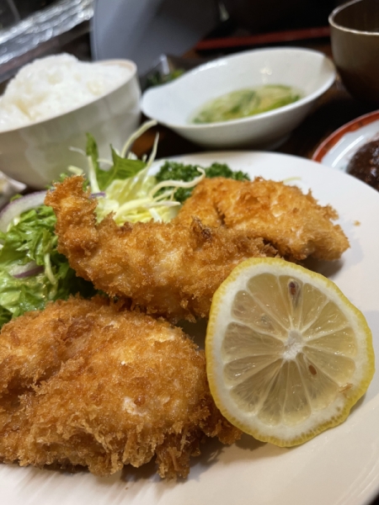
[request] What distance separates the spot at 55,409 from the camera?
A) 9.0 centimeters
B) 19.2 centimeters
C) 2.0 centimeters
D) 4.2 centimeters
[reply] B
[request] distance from the small white dish @ 237,78 to the fried chicken cutlet @ 148,255?
A) 18.7 centimeters
B) 12.6 centimeters
[reply] A
[request] Measure the lemon slice @ 285,352 to the spot at 140,337, straight line.
A) 5.4 centimeters
B) 8.3 centimeters
C) 3.5 centimeters
[reply] A
